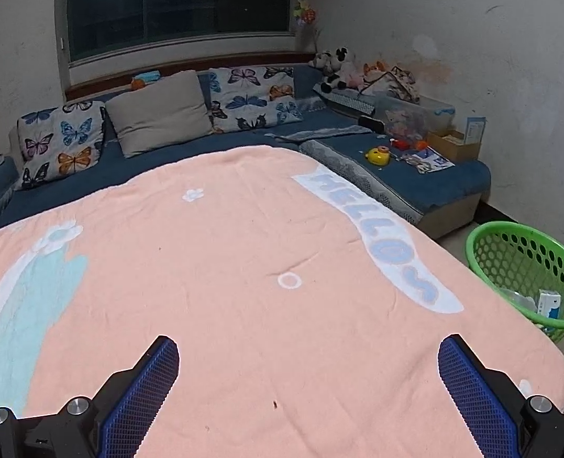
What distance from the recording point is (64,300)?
330 mm

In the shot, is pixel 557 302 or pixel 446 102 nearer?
pixel 557 302

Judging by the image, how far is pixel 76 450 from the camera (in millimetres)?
47

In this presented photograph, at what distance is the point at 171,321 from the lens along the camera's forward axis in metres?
0.31

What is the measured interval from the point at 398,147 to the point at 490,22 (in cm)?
92.6

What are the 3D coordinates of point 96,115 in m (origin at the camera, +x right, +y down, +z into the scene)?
(-1.112, -0.684, 1.607)

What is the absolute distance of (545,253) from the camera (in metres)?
0.47

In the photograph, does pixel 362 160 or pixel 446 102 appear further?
pixel 446 102

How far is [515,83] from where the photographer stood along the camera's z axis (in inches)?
47.14

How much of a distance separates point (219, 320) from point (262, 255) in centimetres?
11.2

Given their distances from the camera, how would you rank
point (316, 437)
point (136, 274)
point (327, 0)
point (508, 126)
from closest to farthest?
point (316, 437) < point (136, 274) < point (508, 126) < point (327, 0)

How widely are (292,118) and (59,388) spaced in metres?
2.05

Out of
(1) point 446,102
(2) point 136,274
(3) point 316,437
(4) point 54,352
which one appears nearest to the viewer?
(3) point 316,437

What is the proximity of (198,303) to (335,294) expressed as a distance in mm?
148

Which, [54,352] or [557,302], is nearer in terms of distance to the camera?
[54,352]

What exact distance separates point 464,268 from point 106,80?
239.5cm

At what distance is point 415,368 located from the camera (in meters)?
0.25

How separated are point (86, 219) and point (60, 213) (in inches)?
3.43

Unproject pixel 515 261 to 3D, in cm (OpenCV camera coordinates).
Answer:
(46.8, 6.0, 52.6)

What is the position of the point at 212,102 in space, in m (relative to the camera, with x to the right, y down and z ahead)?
(-0.457, -0.815, 1.944)

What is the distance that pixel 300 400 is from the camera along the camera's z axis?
236mm

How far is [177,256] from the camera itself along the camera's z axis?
40.0cm

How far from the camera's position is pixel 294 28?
2707mm
